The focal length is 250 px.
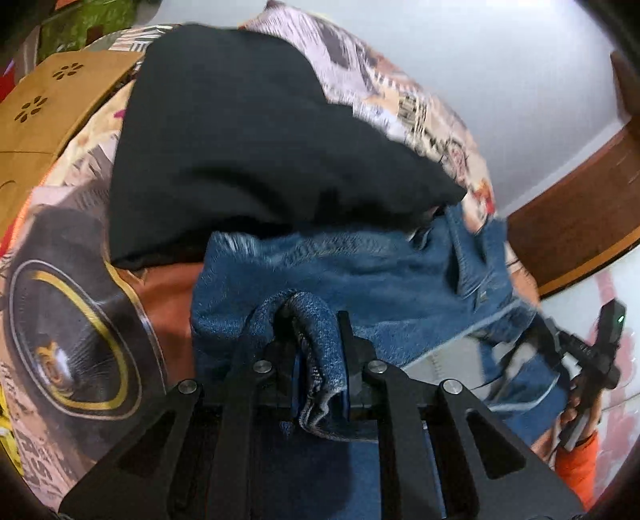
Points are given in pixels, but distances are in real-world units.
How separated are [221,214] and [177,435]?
8.7 cm

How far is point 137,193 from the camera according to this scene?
3.43 inches

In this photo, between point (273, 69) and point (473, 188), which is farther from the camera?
point (473, 188)

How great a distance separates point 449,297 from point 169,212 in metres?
0.215

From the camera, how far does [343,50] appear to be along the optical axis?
1.120ft

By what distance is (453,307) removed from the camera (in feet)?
0.639

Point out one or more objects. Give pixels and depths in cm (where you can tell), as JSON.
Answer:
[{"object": "black garment", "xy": [248, 140], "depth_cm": 9.6}, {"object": "printed bedspread", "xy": [72, 320]}, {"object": "blue denim jeans", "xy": [360, 276], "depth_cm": 16.2}]

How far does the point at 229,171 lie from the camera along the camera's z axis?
9.4cm

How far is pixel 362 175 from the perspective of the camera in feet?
0.402

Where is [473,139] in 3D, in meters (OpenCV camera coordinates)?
(0.468, -0.363, 0.582)

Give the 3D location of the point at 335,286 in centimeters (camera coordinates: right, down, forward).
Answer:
(0.9, 1.7, 14.8)

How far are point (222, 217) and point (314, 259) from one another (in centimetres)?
5.9

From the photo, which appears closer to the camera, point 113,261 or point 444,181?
point 113,261

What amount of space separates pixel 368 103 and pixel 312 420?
451mm

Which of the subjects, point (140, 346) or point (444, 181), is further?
point (444, 181)

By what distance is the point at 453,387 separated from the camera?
63 millimetres

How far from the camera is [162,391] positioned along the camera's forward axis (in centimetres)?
9.5

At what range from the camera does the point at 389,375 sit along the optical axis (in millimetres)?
71
